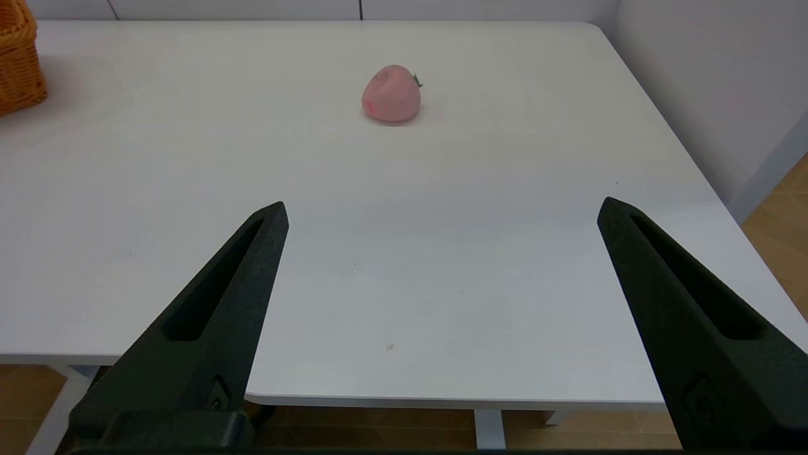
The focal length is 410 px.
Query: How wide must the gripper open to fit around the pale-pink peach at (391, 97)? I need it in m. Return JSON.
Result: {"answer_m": 0.057}
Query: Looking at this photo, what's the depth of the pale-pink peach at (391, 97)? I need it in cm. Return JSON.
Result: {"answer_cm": 39.8}
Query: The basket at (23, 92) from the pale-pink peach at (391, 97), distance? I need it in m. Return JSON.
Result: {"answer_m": 0.396}
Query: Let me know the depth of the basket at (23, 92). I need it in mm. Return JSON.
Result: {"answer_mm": 416}
